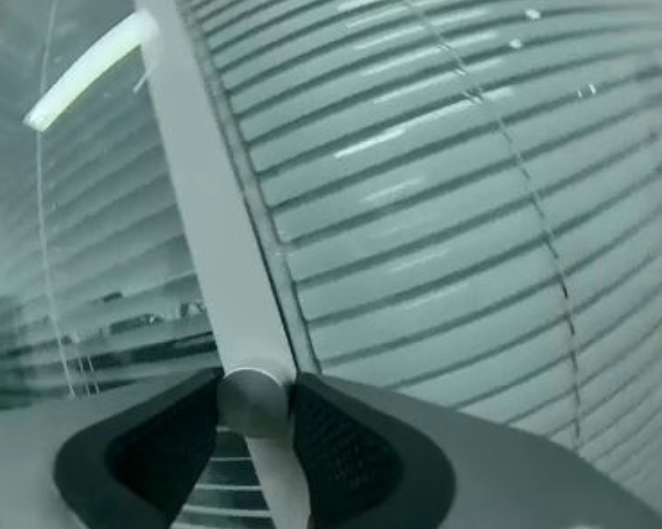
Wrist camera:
> I want the depth gap: how far behind the small round grey knob at (253, 398) is the spot at pixel (503, 138)?
6.6 cm.
> I want the depth gap: how far behind the spot at pixel (270, 388) is the spot at pixel (318, 176)?
6.6 cm.
> I want the depth gap: how far behind the spot at pixel (314, 461) is the spot at pixel (409, 345)?
7.1 cm.
> How far into the scene is the spot at pixel (341, 183), counting from the camera?
16.9 cm.
> Work out how far the spot at pixel (320, 113) is from the camera's viewpoint.
17.1 cm.
> Please give distance of the small round grey knob at (253, 398) from the spot at pixel (314, 461).
3.4 cm.
> The spot at pixel (320, 113) from the spot at pixel (409, 345), distance?
15.8 cm.
> The spot at pixel (318, 176) to the spot at pixel (341, 183), how far?
1.5 cm.
